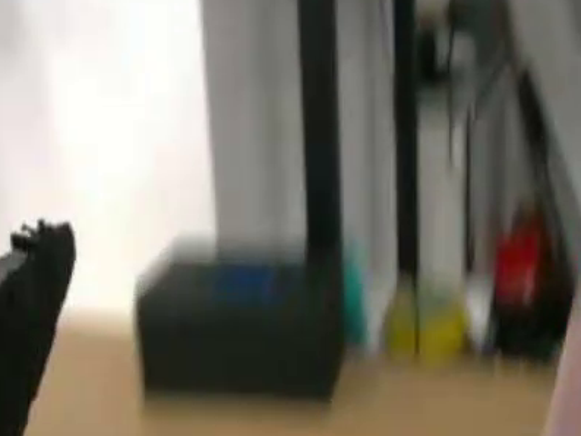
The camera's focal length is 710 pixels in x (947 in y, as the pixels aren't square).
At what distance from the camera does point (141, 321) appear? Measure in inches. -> roughly 29.0 inches
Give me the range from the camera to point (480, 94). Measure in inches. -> roughly 93.7 inches
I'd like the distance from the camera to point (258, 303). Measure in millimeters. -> roughly 711 millimeters
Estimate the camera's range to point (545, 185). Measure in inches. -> roughly 111.6 inches
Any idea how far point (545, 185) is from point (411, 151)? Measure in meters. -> roughly 1.544 meters
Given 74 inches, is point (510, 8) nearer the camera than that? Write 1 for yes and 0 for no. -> 0
